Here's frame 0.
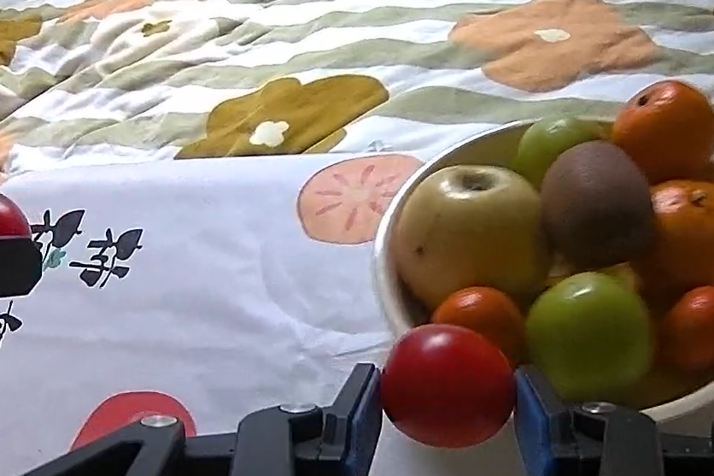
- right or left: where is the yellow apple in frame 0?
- right
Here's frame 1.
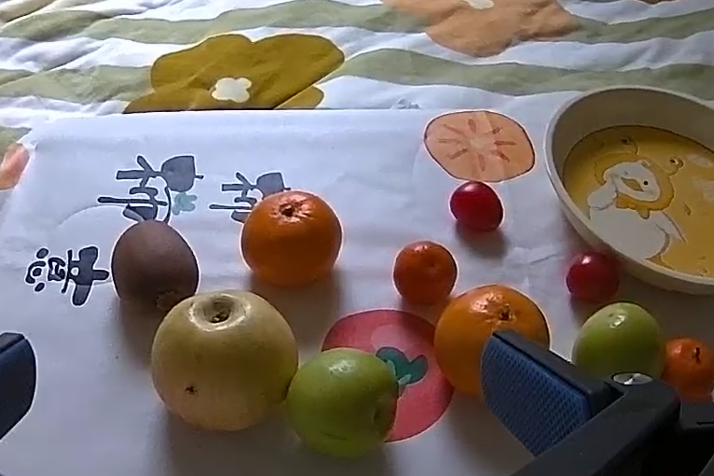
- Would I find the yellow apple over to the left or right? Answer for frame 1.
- left
